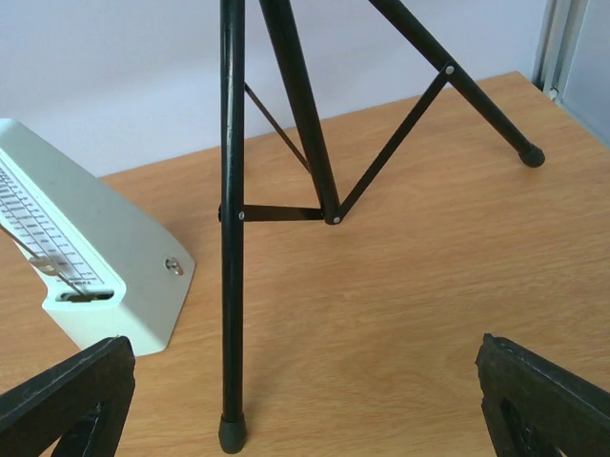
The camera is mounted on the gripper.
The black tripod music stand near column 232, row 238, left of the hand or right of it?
left
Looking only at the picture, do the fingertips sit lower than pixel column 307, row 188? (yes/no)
yes
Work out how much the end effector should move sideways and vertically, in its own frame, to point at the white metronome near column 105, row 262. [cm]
left: 15.1 cm and down: 7.5 cm
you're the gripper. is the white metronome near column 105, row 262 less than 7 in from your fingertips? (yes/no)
no
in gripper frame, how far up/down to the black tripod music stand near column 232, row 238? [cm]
down: 3.0 cm
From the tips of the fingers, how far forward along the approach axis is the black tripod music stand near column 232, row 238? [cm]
~12.2 cm
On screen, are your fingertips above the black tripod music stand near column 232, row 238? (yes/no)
no
